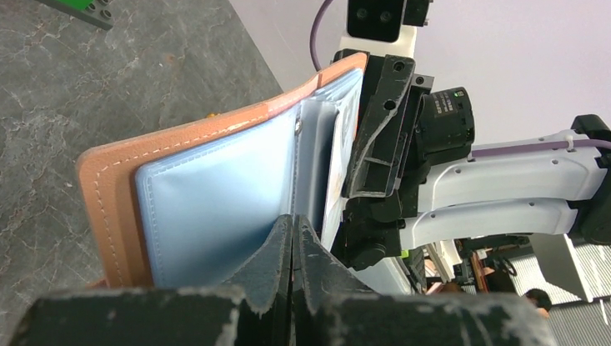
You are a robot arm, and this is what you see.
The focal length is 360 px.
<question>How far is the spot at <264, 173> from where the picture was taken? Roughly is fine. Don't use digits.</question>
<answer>one hundred twenty-five millimetres</answer>
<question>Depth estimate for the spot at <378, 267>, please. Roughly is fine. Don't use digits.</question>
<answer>seven hundred eighty-eight millimetres</answer>
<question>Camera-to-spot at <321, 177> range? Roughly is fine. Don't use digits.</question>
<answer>one hundred fifty millimetres</answer>
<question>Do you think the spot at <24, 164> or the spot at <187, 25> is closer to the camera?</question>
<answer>the spot at <24, 164></answer>
